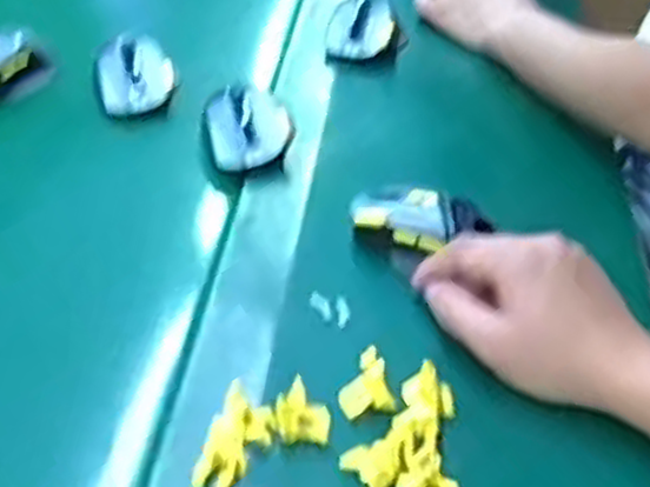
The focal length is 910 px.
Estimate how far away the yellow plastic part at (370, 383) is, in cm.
53.3
